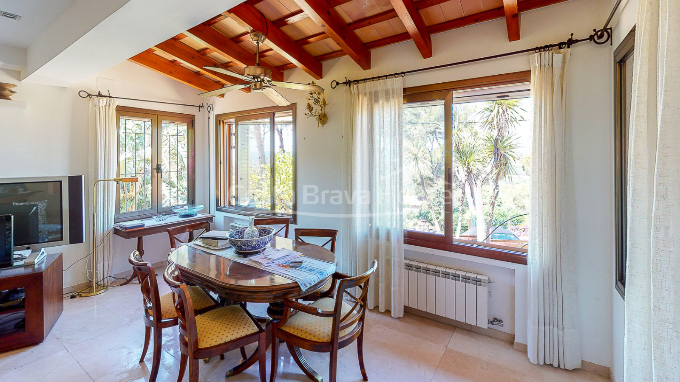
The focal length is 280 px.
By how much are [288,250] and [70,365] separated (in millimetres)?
1780

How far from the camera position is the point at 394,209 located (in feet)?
8.87

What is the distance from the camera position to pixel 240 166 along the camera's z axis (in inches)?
170

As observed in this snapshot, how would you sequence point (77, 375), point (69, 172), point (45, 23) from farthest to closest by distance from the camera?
point (69, 172), point (45, 23), point (77, 375)

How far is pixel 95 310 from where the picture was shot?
2838 mm

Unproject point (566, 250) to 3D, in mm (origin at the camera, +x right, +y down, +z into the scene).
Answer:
(1639, 432, 2000)

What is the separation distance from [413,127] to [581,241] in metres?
1.64

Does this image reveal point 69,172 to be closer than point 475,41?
No

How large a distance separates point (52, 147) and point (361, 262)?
3.66 meters

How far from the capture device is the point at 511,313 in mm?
2354

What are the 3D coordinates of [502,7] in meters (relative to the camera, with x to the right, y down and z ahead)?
(1.24, -1.40, 2.12)

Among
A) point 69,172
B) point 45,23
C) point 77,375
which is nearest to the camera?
point 77,375

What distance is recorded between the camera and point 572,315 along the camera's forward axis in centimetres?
202

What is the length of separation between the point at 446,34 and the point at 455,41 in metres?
0.11

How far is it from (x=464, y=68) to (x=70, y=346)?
4067 mm

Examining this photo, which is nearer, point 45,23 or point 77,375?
point 77,375

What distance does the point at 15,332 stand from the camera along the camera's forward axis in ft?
7.37

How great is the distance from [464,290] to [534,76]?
71.3 inches

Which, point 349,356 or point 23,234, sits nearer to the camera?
point 349,356

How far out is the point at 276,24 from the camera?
2.62m

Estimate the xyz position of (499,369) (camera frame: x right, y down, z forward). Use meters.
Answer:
(1.18, 1.33, 2.05)

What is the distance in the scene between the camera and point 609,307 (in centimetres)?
195

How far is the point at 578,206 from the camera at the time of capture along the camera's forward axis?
6.65 ft
